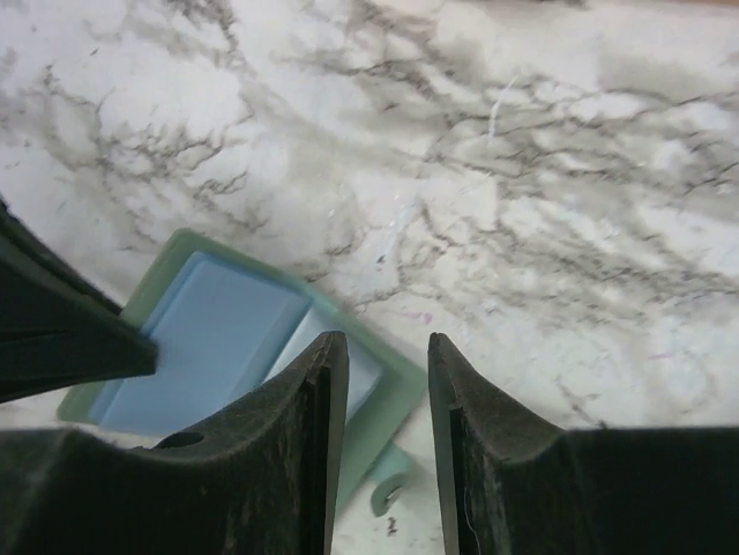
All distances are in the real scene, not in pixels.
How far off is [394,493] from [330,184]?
6.55 inches

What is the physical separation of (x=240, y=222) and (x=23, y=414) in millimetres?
184

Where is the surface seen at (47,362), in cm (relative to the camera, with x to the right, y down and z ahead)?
(-12.7, 3.4, 20.6)

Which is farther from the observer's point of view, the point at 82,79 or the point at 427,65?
the point at 82,79

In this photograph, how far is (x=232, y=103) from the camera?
0.304 meters

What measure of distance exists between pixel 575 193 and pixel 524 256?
4.0 centimetres

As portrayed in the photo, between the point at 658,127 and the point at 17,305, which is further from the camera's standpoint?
the point at 658,127

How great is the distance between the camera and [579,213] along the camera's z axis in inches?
9.52

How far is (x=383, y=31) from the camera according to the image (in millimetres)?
282

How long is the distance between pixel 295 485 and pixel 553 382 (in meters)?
0.184

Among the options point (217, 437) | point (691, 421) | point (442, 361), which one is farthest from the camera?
point (691, 421)

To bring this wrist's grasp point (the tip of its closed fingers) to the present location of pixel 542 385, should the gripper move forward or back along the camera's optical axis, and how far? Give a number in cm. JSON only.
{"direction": "forward", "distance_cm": 8.9}

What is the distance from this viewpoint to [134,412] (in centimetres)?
23.9

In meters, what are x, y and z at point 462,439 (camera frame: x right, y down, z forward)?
(0.014, 0.024, 0.074)

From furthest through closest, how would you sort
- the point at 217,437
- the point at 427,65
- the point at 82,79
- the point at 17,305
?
the point at 82,79 > the point at 427,65 > the point at 17,305 > the point at 217,437

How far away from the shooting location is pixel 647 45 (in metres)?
0.241

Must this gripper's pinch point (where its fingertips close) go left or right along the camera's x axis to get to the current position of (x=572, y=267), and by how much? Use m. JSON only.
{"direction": "right", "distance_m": 0.095}

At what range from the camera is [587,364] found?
0.764 feet

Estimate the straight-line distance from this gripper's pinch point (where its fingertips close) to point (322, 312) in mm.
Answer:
119

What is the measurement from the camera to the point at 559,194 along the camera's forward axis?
0.805 ft

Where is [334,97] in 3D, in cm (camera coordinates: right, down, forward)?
(-1.9, -10.2, 28.6)

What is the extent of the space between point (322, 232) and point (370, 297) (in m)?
0.045

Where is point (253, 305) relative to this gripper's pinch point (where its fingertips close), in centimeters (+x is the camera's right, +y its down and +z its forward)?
(-6.0, -0.6, 9.5)

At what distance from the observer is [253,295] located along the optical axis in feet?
0.794

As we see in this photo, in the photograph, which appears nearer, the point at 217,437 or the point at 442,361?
the point at 217,437

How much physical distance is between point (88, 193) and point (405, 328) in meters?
0.221

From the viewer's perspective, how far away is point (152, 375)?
0.235 m
